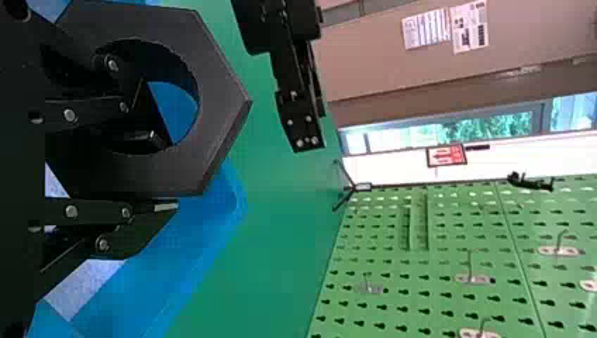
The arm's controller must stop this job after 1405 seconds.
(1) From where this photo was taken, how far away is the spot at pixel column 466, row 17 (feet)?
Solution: 6.8
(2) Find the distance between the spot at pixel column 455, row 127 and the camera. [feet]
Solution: 10.7
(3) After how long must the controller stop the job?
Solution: 1405 seconds
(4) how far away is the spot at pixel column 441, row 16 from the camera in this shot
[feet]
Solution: 7.0
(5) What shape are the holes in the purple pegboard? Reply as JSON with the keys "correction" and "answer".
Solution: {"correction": "The pegboard is green, not purple.", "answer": "The holes are keyhole-shaped slots."}
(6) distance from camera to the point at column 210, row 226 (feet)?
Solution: 1.2
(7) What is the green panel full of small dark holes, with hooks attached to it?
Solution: A pegboard
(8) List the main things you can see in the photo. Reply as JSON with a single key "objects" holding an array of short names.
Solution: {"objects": ["black gripper", "black hexagonal object with a round hole", "blue object", "green surface", "green pegboard", "metal hooks", "window", "papers on the wall", "red and white sign"]}
